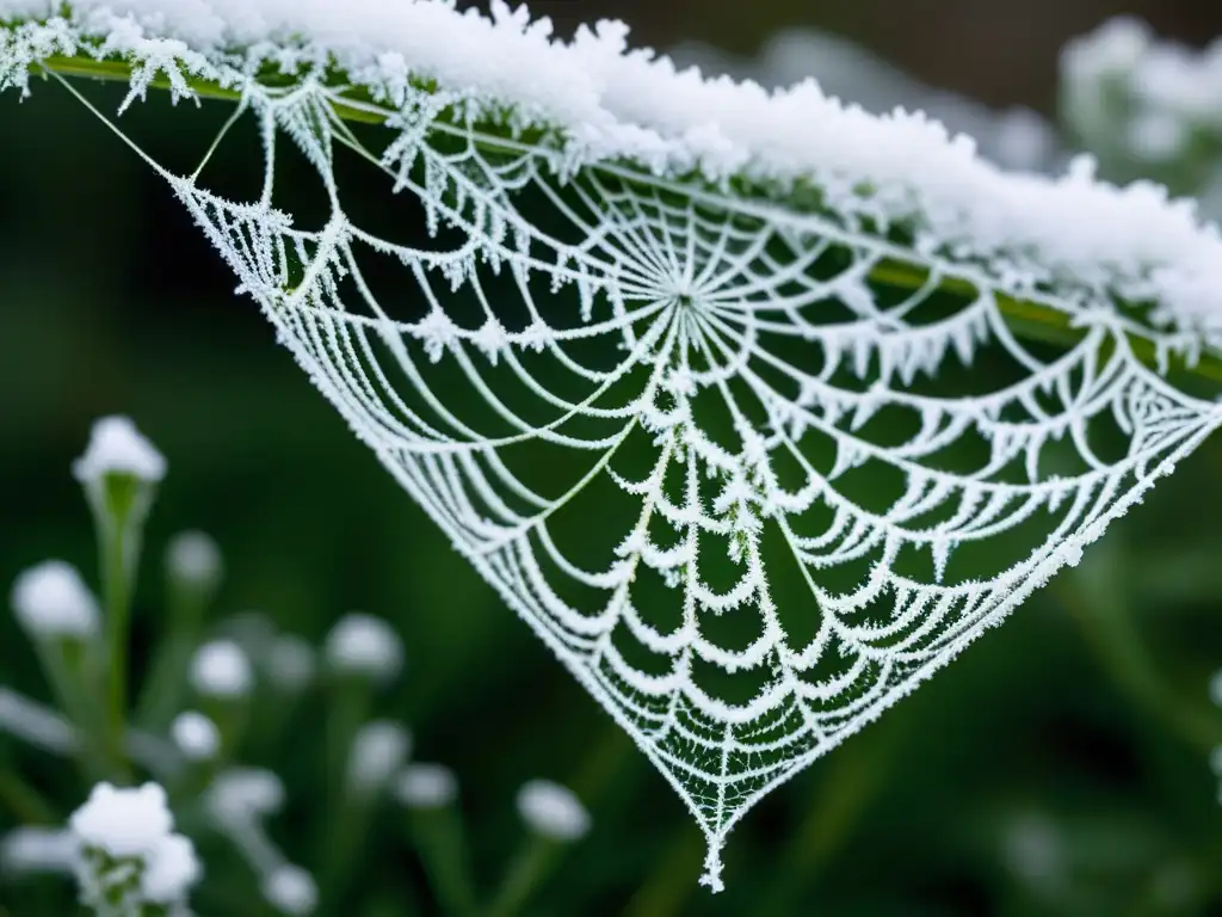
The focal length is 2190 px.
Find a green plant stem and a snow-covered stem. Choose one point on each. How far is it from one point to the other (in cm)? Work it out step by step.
Green plant stem: pixel (116, 627), depth ≈ 25.5 cm
Snow-covered stem: pixel (118, 543), depth ≈ 25.4 cm
Gap across the image ≈ 1.0 cm
Depth gap = 25.5 - 25.4 = 0.1 cm
Distance = √(gap across the image² + depth gap²) = √(1.0² + 0.1²) = 1.0 cm
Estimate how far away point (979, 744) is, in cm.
35.5
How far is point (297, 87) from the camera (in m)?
0.209
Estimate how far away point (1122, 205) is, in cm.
23.4
